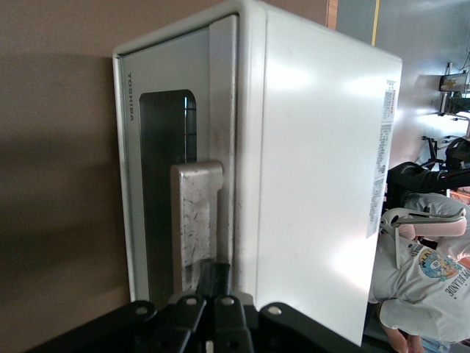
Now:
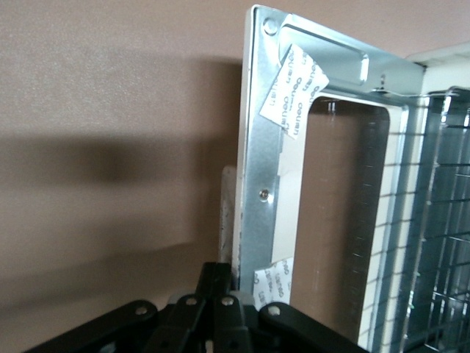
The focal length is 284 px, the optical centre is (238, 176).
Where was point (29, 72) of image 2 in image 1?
out of view
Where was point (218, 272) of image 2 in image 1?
on the gripper
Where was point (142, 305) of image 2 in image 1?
on the gripper
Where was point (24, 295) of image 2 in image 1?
out of view
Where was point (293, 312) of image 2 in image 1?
on the gripper
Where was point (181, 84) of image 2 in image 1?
out of view
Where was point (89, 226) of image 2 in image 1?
out of view
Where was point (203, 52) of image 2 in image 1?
out of view
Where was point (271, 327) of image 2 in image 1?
on the gripper
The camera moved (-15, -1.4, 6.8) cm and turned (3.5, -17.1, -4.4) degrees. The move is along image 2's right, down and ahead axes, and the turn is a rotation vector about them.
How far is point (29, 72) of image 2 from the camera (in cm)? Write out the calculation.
Match in image 1: out of view, so can't triangulate
Depth by eye ~ 14.4 cm
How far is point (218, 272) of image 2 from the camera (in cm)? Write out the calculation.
Match in image 1: it moves with the camera, so can't triangulate
Depth by eye ~ 13.4 cm
